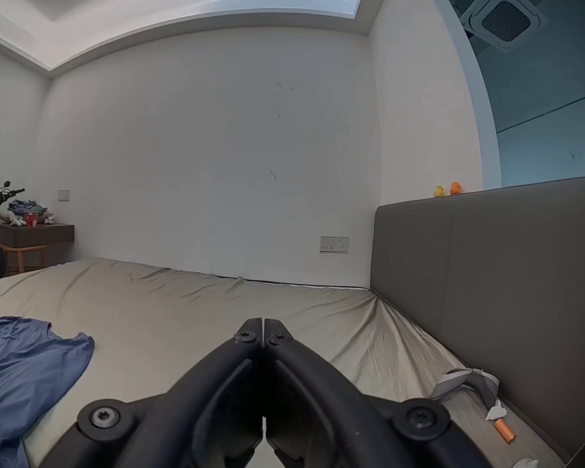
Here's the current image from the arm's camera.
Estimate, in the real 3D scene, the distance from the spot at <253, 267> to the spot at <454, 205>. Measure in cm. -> 111 centimeters
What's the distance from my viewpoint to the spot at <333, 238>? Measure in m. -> 1.39 meters
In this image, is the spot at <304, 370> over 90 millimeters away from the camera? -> no
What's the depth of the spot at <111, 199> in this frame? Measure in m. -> 1.30 meters
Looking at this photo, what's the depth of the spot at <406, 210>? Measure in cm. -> 96 centimeters
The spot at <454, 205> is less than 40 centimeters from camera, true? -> no
